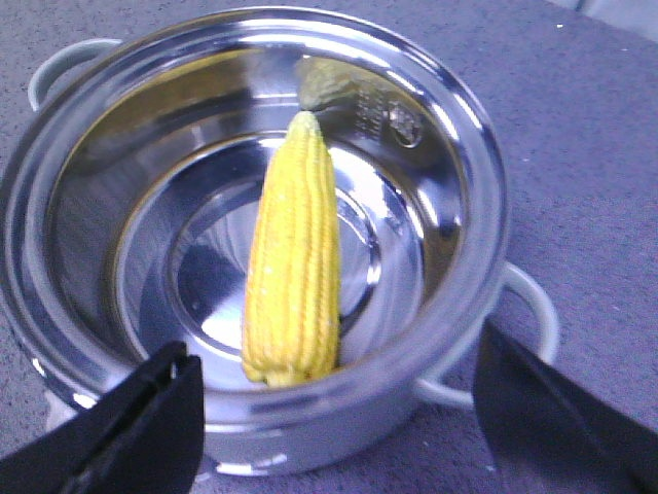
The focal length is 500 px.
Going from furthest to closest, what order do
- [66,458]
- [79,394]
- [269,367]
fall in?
[269,367]
[79,394]
[66,458]

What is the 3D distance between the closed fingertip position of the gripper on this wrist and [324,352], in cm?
12.7

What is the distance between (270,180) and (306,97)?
6.5 cm

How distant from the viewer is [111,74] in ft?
0.888

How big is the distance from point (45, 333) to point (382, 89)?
21.0 cm

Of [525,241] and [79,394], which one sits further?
[525,241]

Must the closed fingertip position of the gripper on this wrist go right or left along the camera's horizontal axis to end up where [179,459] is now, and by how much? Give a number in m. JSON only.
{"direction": "left", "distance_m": 0.032}

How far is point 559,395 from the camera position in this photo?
0.275 ft

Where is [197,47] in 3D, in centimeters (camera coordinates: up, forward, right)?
(10.6, 28.8, -7.2)

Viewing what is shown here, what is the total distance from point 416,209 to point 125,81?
179 mm

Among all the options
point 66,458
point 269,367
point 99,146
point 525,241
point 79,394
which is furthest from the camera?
point 525,241

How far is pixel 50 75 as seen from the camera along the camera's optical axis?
0.287m

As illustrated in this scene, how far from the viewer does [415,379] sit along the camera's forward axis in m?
0.191

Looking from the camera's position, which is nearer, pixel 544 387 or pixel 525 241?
pixel 544 387

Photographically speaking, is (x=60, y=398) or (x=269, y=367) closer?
(x=60, y=398)

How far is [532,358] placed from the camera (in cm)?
9.7

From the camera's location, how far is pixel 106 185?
0.286m

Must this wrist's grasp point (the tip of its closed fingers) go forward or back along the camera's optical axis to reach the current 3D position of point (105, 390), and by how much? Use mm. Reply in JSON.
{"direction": "forward", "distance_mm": 73}

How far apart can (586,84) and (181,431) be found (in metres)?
0.463

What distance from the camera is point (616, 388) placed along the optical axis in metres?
0.321

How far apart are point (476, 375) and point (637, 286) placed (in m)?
0.301

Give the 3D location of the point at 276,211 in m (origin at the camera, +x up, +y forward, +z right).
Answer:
(0.013, 0.276, -0.027)

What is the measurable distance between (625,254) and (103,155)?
1.157 feet

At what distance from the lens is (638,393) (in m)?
0.319

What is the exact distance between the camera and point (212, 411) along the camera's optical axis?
7.35 inches

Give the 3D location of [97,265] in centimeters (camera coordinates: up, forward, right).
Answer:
(-1.6, 27.9, -12.5)

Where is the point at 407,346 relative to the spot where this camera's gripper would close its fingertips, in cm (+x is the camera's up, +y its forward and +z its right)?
(-1.2, 8.5, 3.0)
